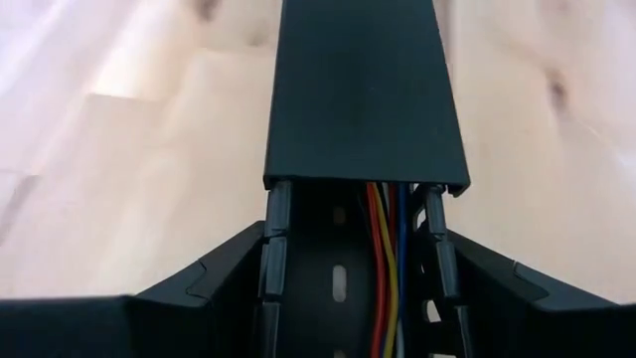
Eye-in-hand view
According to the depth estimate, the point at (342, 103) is 3 in from the camera.
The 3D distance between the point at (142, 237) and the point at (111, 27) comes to 5 in.
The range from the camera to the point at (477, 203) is 5 in.
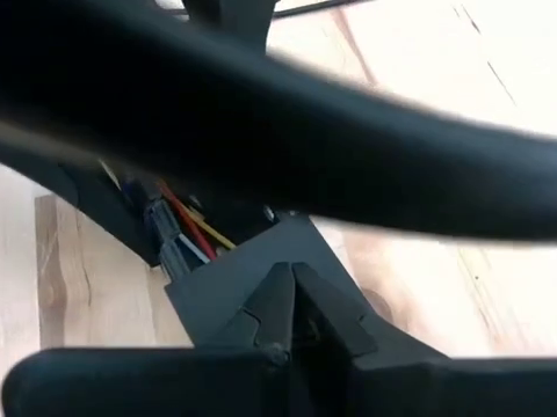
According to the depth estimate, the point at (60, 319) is 6 in from the camera.
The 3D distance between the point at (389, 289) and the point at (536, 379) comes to 5 in.
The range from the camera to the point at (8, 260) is 6 in.
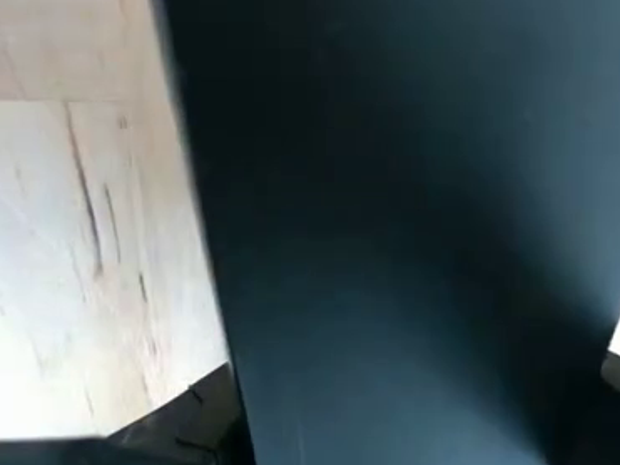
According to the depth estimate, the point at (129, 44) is 4 in from the camera.
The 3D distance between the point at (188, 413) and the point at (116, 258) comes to 2 in.
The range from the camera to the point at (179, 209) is 4 in.
